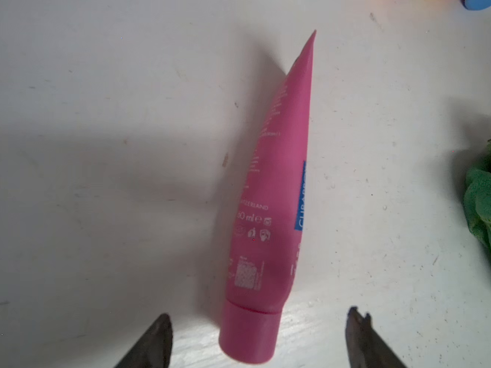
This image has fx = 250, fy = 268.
Getting the TCP in line with the pink tube at pixel (269, 219) takes 6mm to the right and 17mm up.
From the viewpoint of this photo, the pink tube at pixel (269, 219) is 124mm away.
